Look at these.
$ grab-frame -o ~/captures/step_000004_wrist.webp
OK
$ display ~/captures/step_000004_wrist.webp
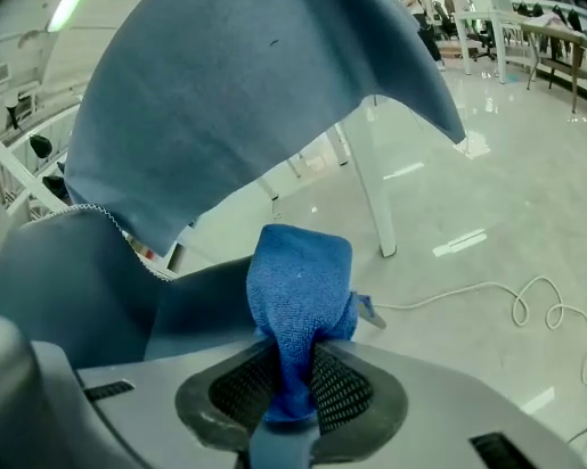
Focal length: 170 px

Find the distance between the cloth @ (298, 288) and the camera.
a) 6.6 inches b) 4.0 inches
b
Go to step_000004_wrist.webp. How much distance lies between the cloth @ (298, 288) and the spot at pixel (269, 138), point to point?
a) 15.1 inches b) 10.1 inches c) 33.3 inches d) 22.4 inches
b
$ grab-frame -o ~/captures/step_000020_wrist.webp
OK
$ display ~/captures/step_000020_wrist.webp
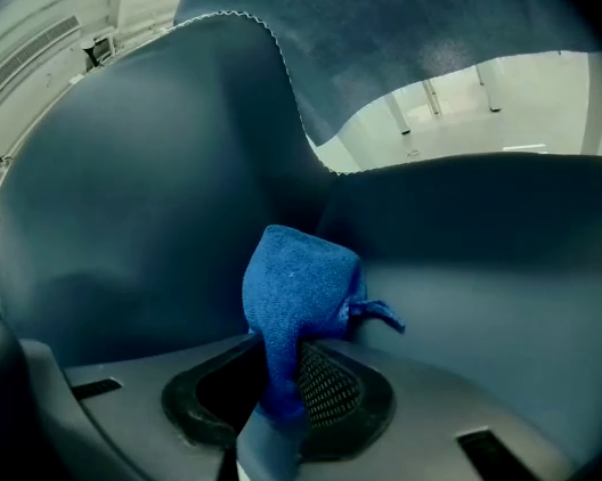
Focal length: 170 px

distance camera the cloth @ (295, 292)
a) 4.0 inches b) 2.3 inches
a
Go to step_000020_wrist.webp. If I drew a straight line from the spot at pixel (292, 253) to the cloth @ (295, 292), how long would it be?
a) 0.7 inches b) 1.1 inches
b
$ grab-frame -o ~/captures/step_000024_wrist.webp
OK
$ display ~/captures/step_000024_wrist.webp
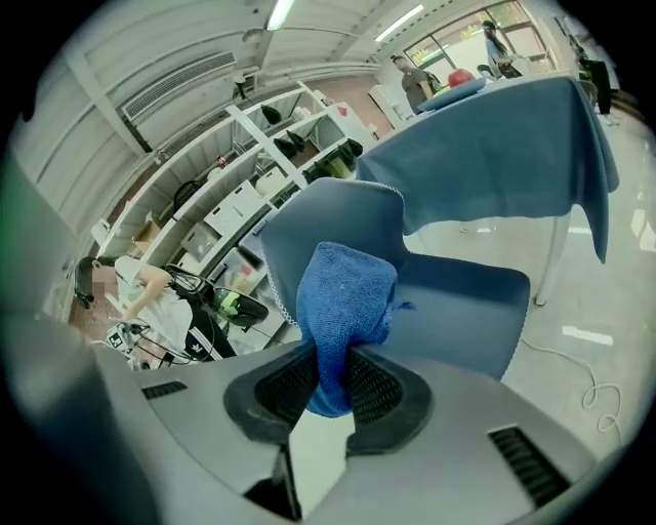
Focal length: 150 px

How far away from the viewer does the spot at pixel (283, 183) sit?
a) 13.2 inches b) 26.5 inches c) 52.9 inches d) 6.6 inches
c
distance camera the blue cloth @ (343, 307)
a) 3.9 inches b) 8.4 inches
a
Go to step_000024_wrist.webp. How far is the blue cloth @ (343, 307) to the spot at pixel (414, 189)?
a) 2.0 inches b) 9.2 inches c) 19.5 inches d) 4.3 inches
c
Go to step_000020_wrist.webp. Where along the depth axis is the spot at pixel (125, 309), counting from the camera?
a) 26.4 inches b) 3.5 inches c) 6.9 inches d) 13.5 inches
b
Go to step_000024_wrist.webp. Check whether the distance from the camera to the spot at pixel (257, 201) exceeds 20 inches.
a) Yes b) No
a
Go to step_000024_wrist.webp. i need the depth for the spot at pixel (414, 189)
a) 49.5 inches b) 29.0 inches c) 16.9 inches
c
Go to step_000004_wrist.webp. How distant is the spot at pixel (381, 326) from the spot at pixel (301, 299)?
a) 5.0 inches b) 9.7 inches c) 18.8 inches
c
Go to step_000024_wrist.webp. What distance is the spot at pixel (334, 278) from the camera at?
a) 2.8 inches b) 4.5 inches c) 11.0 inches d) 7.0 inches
b
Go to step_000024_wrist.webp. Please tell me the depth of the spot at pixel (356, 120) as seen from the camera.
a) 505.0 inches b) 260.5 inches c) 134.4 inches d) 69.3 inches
d
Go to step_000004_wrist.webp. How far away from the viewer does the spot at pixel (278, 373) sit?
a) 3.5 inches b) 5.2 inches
a
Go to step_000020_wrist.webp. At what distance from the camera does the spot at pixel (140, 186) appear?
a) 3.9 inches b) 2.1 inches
a
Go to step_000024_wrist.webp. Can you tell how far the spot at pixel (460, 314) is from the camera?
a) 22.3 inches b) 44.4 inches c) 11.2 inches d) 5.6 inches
c
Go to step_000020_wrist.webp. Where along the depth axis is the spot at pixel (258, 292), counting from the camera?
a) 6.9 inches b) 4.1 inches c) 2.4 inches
b
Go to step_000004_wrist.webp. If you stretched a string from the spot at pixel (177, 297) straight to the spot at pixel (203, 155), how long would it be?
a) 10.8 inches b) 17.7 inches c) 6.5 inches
a
